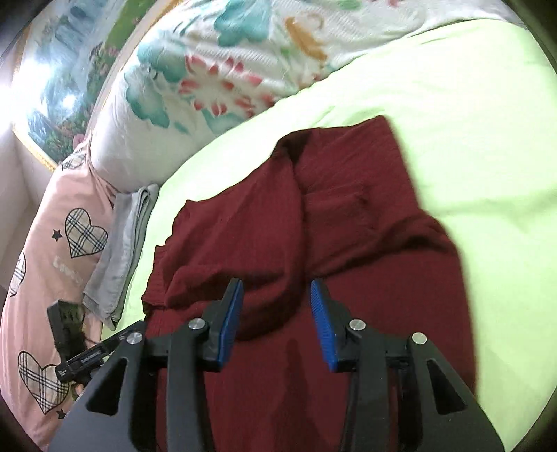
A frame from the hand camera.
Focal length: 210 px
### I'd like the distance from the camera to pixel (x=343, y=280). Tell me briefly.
From the lens, pixel (x=343, y=280) is about 162 millimeters away.

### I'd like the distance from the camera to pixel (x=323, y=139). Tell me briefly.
From the lens, pixel (x=323, y=139) is about 266 millimeters away.

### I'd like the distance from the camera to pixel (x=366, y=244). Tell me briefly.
From the lens, pixel (x=366, y=244) is about 150 millimeters away.

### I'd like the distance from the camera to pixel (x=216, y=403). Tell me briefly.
From the lens, pixel (x=216, y=403) is about 169 millimeters away.

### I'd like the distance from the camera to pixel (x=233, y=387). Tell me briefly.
From the lens, pixel (x=233, y=387) is about 172 millimeters away.

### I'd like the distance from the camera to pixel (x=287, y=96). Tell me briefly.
From the lens, pixel (x=287, y=96) is about 404 millimeters away.

